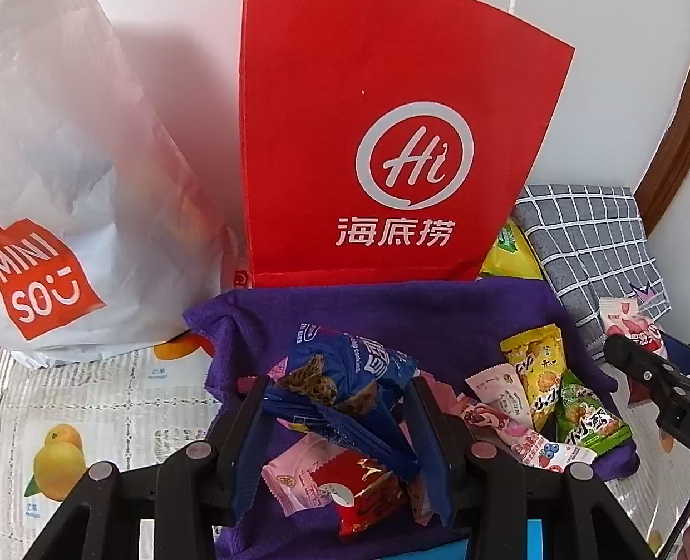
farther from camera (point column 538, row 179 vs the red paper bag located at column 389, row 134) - point column 538, row 179
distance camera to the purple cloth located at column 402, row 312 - 0.307 m
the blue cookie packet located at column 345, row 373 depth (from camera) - 0.115 m
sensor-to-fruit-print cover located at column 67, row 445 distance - 0.175 m
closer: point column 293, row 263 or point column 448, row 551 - point column 448, row 551
